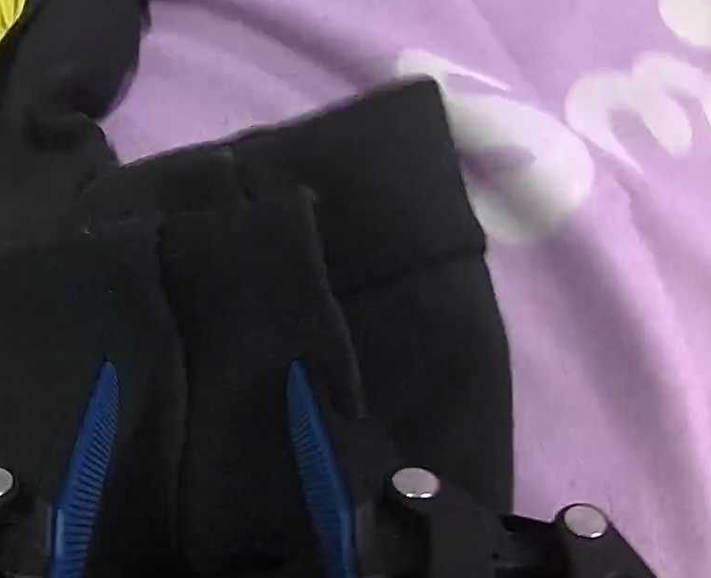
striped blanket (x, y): no striped blanket visible
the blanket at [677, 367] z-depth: 120 mm
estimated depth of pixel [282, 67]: 194 mm
